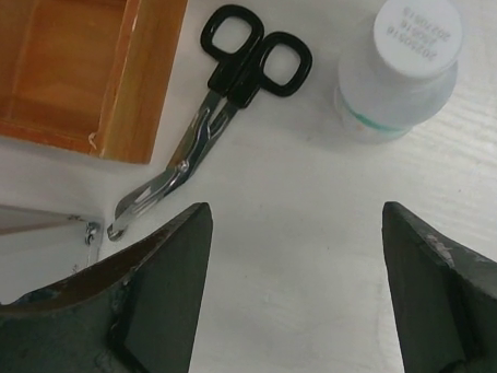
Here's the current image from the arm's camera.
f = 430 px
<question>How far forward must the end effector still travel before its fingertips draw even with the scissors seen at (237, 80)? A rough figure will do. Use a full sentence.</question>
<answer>The forward distance from the fingertips along the approach axis to the scissors seen at (237, 80) is 10cm.</answer>
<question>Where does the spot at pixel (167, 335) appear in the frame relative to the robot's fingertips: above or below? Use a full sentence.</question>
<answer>The spot at pixel (167, 335) appears below the robot's fingertips in the frame.</answer>
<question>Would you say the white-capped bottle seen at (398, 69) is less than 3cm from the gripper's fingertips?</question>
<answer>no</answer>
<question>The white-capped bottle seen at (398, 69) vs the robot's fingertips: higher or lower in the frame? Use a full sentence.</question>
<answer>In the frame, the white-capped bottle seen at (398, 69) appears higher than the robot's fingertips.</answer>
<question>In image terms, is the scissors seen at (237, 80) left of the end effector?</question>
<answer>yes</answer>
